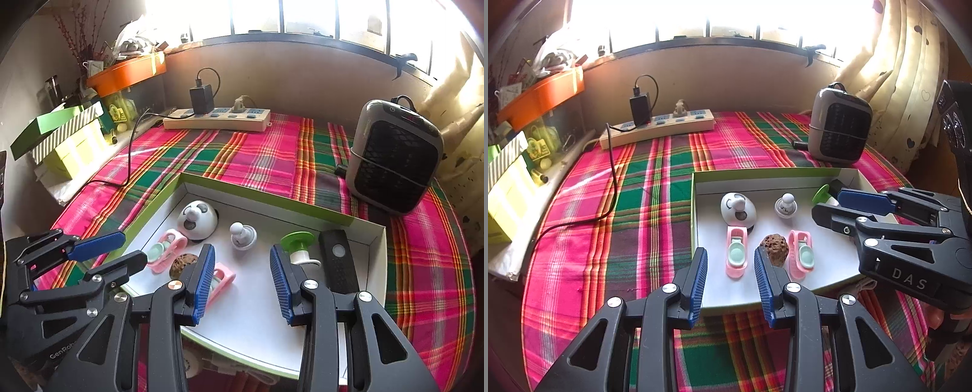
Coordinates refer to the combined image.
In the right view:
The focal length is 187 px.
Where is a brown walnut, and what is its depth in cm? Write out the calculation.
Location: (774, 245)
Endpoints: (767, 235), (785, 261)
Apparent size = √((785 − 767)² + (261 − 235)²) = 32 px
Physical size ≈ 2.7 cm
Depth = focal length × physical size / apparent size = 187 × 2.7 / 32 = 15.8 cm
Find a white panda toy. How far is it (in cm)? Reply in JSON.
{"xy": [738, 207], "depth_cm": 18.4}
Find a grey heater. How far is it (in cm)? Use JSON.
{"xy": [840, 124], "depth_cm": 24.1}
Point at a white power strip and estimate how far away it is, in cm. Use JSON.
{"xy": [658, 128], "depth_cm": 32.9}
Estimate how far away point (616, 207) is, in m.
0.21
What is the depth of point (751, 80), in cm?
43.9
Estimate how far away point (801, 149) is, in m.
0.33
